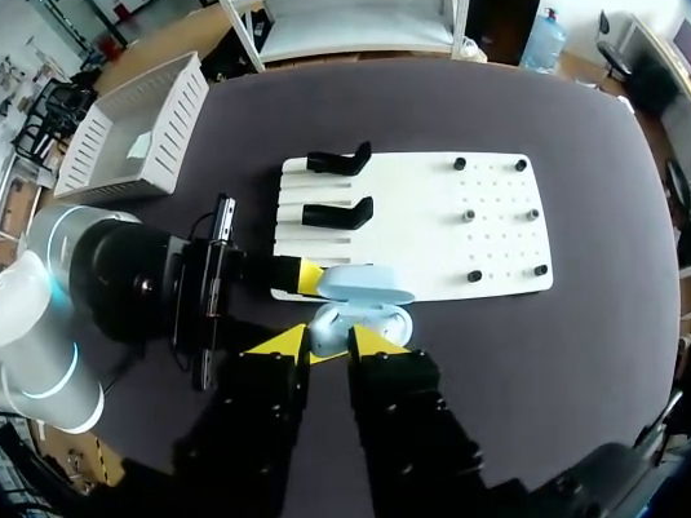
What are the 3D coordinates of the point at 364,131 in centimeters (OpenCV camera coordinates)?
(2.4, -15.3, 30.2)

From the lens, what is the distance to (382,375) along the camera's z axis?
8.0cm

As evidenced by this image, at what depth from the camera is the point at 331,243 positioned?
27.1 cm

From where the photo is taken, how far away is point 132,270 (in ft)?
0.37

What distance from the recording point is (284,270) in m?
0.15

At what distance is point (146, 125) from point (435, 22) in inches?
63.61

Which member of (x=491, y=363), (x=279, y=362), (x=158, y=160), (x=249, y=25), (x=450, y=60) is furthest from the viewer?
(x=249, y=25)

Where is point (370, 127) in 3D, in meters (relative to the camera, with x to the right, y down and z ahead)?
(0.031, -0.158, 0.302)

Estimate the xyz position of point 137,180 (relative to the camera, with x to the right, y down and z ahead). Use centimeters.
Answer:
(-25.6, -9.0, 25.4)

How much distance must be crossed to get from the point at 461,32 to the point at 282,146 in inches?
52.20

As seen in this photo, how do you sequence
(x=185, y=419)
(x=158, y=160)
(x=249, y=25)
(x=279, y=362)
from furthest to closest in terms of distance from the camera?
(x=249, y=25) > (x=158, y=160) > (x=185, y=419) > (x=279, y=362)

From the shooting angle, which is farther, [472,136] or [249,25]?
[249,25]

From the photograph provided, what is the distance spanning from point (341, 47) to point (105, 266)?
151.4 centimetres

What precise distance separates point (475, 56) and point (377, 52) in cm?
56.4

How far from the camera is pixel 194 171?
32.7 centimetres

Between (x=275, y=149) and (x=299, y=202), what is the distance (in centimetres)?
8.9

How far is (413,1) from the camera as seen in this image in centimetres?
110.0

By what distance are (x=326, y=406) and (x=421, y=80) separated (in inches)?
16.43

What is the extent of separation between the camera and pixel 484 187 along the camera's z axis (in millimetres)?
260

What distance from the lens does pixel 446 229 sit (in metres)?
0.26

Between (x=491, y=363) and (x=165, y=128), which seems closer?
(x=491, y=363)

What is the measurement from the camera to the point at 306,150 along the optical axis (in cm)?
30.7
